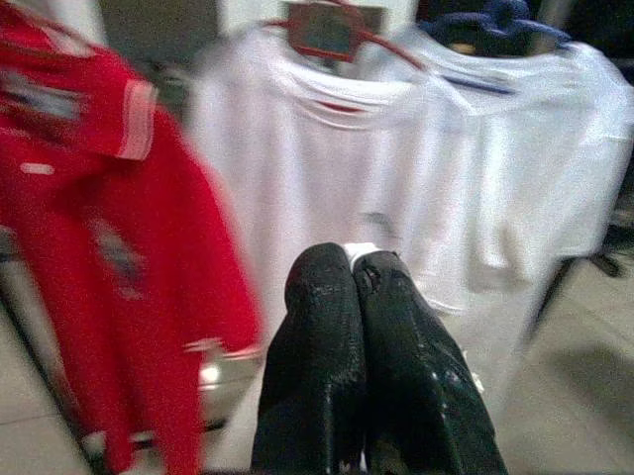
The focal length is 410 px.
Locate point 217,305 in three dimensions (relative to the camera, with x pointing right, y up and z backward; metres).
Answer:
(-0.100, -0.066, -0.396)

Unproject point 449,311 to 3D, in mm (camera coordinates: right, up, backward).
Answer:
(176, -100, -549)

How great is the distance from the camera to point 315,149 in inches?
19.70

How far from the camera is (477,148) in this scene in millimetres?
568

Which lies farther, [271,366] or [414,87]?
[414,87]

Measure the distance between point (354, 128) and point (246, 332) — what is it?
0.262m

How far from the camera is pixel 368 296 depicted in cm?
7.4

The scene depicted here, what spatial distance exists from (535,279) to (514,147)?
0.203m

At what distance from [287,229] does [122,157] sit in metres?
0.246

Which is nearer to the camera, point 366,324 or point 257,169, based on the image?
point 366,324

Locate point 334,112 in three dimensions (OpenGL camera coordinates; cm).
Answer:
(1.7, 14.8, -47.6)

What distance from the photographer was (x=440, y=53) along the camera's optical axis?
1.800 feet

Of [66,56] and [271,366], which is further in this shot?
[66,56]

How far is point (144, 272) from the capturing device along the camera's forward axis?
0.428m

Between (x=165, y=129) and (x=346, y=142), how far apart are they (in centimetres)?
21.7

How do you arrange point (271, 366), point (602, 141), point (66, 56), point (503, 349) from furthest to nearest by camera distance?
point (503, 349) > point (602, 141) > point (66, 56) > point (271, 366)

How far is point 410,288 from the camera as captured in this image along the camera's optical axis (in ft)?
0.247

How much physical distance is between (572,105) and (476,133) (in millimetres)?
116

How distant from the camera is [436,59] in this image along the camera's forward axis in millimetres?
559

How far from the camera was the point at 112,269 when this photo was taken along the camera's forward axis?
0.455m

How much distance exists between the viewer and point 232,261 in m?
0.391

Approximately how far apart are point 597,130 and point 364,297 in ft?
1.872

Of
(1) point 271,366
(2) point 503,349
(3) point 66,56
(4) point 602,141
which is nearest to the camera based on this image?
(1) point 271,366
